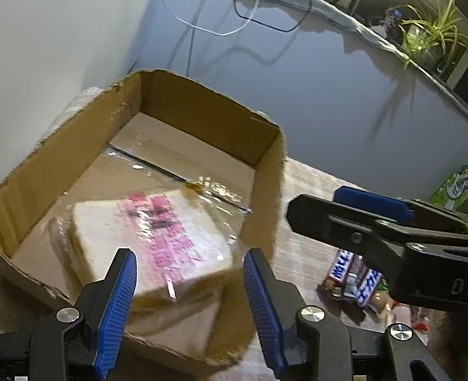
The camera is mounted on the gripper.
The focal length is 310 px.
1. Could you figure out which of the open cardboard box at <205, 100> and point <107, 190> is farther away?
The open cardboard box at <205, 100> is deeper.
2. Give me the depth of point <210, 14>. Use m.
It's about 0.636 m away.
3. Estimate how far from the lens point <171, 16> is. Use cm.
That's 63.6 cm.
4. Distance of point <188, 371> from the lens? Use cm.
Looks like 15.6 cm.
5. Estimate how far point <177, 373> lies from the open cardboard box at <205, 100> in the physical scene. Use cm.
My estimate is 26.6 cm.
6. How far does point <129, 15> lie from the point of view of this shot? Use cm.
Around 44.1 cm.
